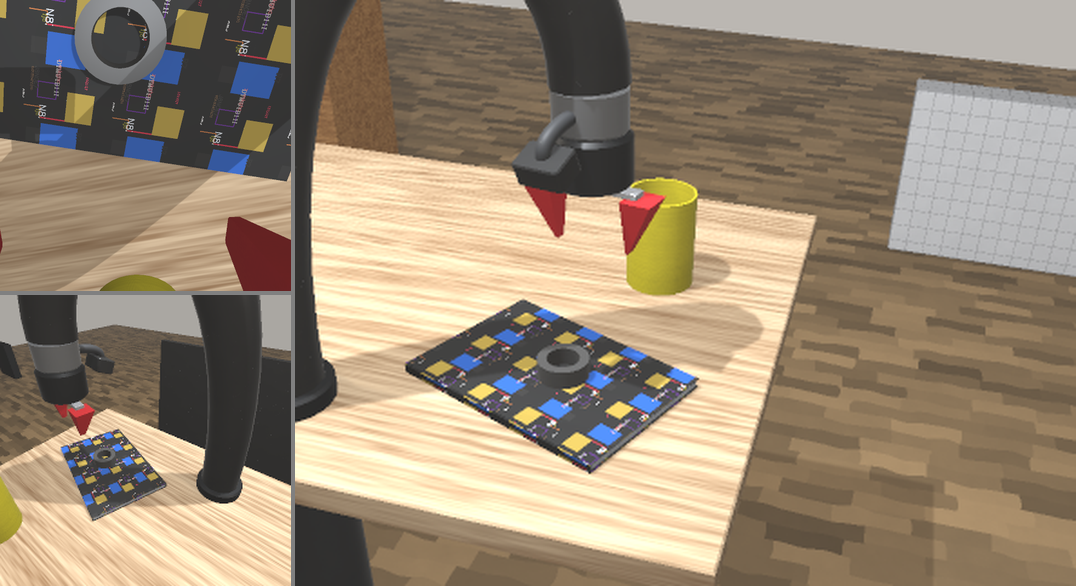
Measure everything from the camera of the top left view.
Are the gripper fingertips closer than 20cm to the roll of tape? Write 1 for yes and 0 for no.
Answer:
1
